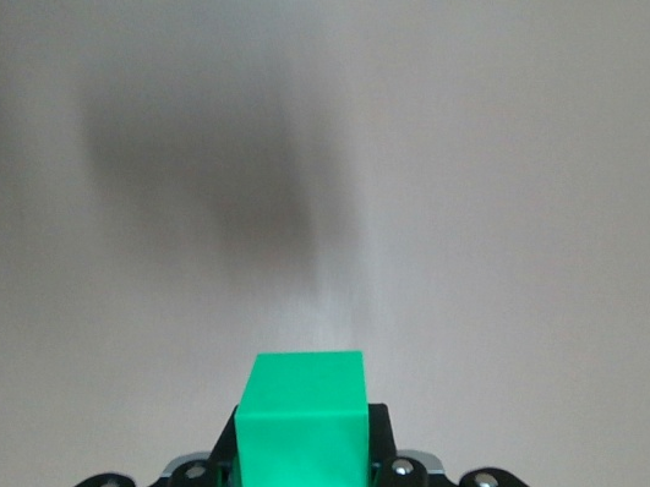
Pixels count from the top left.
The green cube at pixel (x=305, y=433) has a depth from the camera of 0.124 metres.
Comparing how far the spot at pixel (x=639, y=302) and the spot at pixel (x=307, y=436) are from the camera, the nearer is the spot at pixel (x=307, y=436).
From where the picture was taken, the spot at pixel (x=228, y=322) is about 0.275 metres away.
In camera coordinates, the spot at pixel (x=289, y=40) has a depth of 0.266 metres.
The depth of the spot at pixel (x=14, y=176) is 0.261 metres.
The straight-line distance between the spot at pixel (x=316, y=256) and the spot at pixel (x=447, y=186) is 0.087 metres.
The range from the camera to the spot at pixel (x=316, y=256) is 0.275 metres.
